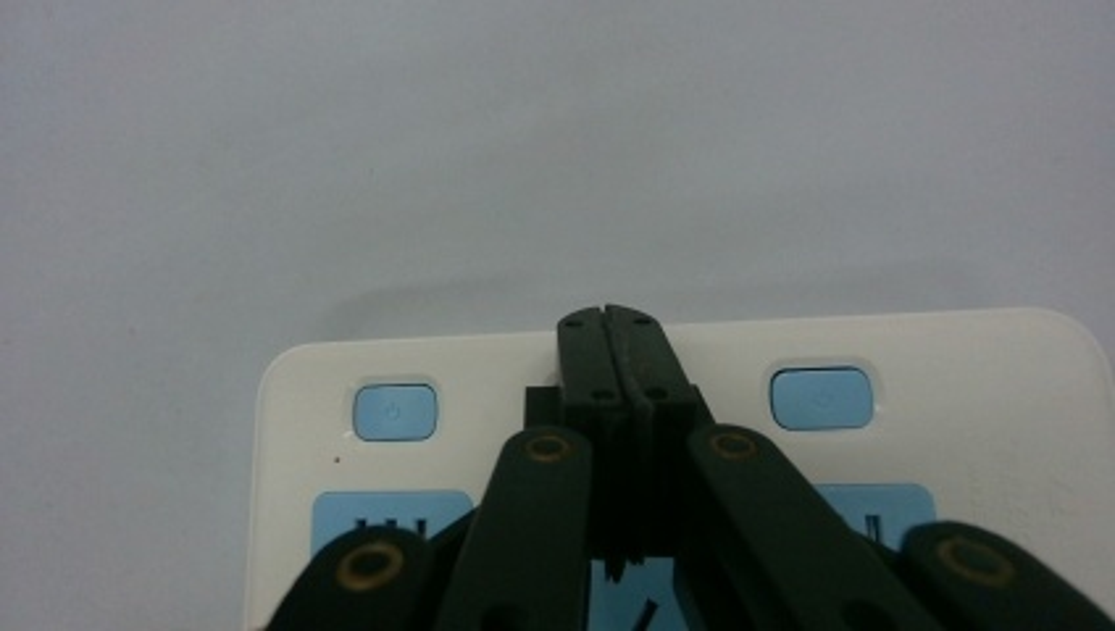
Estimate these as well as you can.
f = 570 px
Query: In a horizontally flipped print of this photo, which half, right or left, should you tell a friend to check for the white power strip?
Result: Left
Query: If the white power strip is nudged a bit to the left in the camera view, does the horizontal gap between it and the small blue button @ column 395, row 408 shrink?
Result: Yes
